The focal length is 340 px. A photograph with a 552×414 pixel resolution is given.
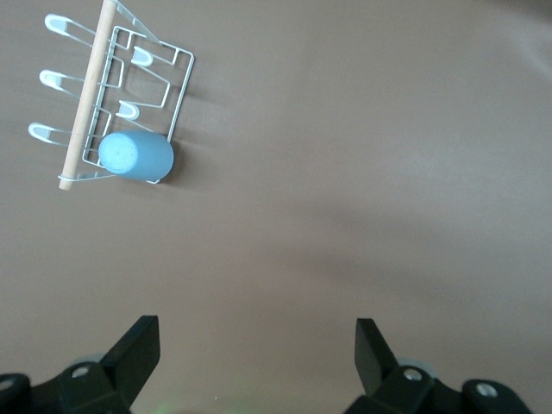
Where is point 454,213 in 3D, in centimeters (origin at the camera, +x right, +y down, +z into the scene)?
(33.0, 0.5, 62.3)

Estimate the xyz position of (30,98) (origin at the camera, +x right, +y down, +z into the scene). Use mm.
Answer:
(-415, -187, 555)

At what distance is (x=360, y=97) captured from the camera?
57.9 cm

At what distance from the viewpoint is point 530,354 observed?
26.97 inches

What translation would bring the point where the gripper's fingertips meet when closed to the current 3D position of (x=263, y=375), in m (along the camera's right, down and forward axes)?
(-0.020, 0.268, 0.501)

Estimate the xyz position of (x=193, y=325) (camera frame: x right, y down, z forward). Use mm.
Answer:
(-163, 220, 639)

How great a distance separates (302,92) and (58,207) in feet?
1.558

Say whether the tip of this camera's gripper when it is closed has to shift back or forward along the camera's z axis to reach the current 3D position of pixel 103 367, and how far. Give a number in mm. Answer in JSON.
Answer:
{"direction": "back", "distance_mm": 52}

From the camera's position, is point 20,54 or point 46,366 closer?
point 20,54

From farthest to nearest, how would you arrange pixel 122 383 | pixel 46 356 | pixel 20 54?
pixel 46 356 > pixel 20 54 > pixel 122 383

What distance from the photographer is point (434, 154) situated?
0.602 meters

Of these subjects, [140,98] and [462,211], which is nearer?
[140,98]

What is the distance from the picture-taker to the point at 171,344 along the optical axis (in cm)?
64.5

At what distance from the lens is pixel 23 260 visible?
0.603 meters

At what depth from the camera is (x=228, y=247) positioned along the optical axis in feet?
2.019

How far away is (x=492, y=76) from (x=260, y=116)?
414 mm

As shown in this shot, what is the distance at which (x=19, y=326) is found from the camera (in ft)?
2.052

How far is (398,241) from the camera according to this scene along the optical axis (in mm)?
627

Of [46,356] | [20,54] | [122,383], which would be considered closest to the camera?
[122,383]

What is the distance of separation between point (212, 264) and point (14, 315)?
1.264 feet

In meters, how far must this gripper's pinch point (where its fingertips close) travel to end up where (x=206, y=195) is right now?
0.457

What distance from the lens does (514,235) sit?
2.089 feet

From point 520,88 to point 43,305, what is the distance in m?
0.955

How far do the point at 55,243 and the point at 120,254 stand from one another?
11.6 centimetres

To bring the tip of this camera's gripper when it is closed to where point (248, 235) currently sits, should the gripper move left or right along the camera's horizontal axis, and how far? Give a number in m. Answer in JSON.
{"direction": "left", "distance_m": 0.044}

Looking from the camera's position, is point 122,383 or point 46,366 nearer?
point 122,383

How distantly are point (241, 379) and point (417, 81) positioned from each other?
25.59 inches
